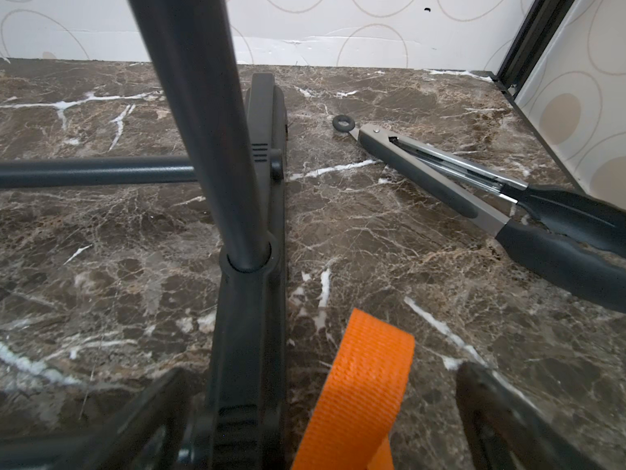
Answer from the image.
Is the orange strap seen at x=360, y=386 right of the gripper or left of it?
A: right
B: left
A
